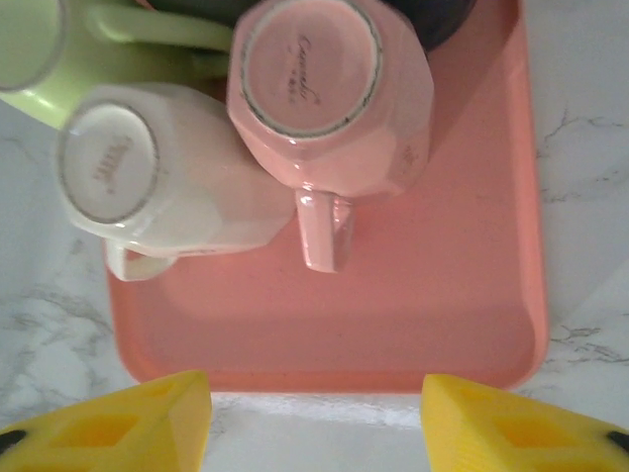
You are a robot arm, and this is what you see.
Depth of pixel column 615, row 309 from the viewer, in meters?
~0.207 meters
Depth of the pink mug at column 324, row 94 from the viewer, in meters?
~0.125 meters
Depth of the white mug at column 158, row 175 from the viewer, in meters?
~0.142 meters
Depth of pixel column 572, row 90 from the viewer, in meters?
~0.207 meters
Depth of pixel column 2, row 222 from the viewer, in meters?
~0.309 meters
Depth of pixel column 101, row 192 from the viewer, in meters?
~0.150 meters
